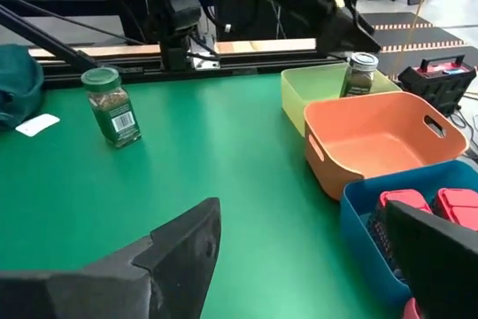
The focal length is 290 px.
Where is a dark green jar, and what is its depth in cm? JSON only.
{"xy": [364, 61], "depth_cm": 47.2}
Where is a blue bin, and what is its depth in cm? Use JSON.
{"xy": [452, 174], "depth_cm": 37.9}
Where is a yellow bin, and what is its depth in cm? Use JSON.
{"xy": [312, 83], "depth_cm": 55.6}
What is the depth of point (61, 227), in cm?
33.7
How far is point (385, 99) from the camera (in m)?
0.464
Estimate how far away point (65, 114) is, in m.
0.489
